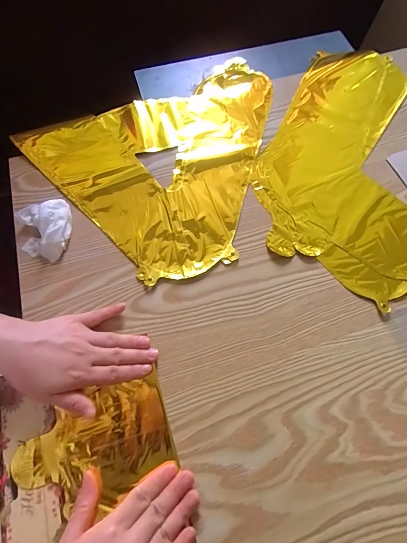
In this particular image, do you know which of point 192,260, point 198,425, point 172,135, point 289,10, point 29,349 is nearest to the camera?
point 29,349

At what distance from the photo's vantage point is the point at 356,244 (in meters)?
0.444

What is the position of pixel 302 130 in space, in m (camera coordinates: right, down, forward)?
(0.155, -0.226, 0.503)

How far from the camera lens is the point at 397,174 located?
48.5 cm

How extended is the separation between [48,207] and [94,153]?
11.5cm

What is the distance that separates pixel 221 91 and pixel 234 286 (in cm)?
33.6

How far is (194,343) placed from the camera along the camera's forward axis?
1.307ft

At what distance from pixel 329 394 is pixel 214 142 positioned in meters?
0.360

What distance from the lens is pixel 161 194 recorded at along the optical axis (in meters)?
0.445

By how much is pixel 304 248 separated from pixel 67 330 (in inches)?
11.83

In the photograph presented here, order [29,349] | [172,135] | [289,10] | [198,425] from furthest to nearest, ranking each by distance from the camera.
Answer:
1. [289,10]
2. [172,135]
3. [198,425]
4. [29,349]

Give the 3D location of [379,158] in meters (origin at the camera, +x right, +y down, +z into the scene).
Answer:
(0.262, -0.174, 0.489)

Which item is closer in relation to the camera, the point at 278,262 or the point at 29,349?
the point at 29,349

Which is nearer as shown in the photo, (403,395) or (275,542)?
(275,542)

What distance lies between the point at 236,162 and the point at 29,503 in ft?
1.480

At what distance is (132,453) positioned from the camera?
365 millimetres

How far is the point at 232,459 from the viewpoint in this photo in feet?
1.211

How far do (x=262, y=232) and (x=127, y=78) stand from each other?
86.7 centimetres

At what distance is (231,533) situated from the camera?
0.352 meters

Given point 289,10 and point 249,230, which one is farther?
point 289,10

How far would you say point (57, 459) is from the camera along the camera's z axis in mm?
355

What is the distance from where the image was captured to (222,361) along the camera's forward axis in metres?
0.394

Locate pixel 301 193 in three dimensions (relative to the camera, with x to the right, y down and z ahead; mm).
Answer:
(137, -114, 465)
